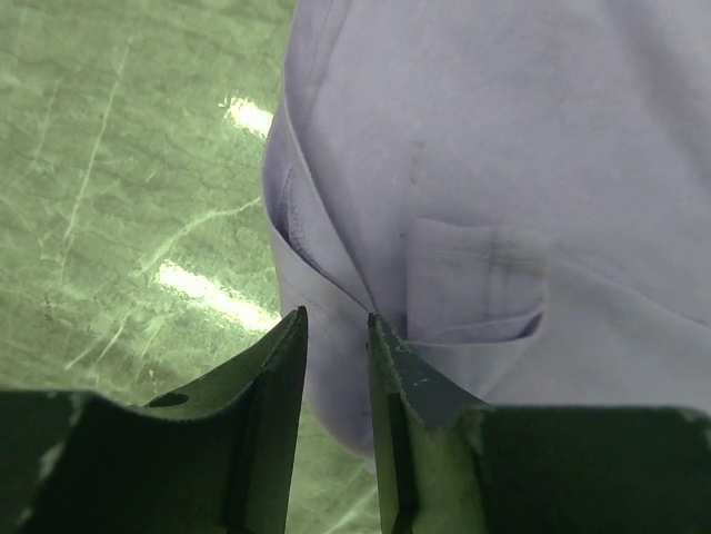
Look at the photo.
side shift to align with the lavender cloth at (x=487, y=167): right: 60 millimeters
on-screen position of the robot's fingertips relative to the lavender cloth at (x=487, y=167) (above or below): below
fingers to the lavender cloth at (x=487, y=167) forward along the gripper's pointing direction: 65 millimeters
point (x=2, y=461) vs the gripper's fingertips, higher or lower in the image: lower
